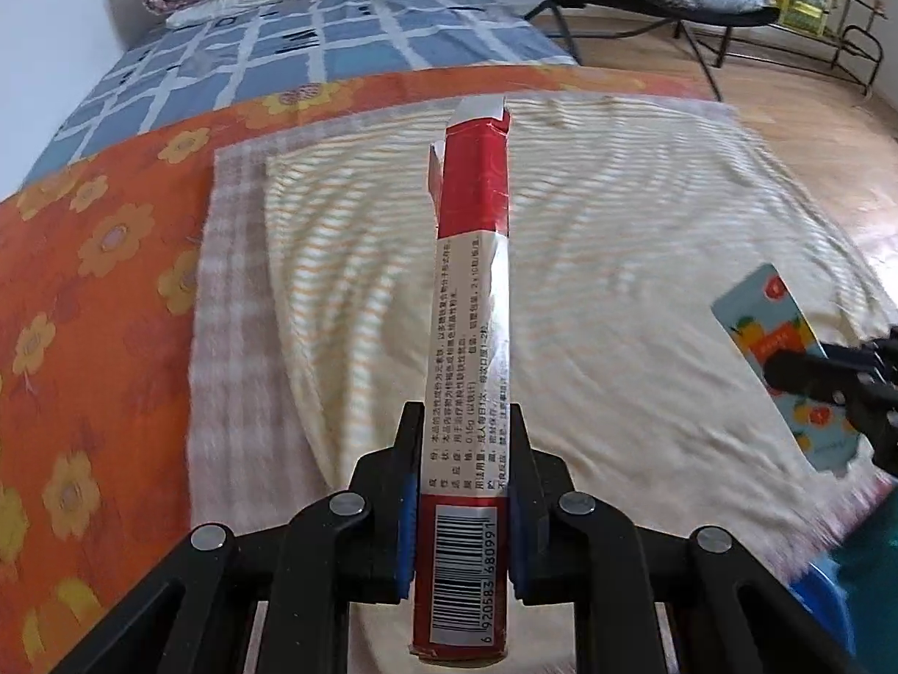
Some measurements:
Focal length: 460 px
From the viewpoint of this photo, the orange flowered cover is 23 cm away.
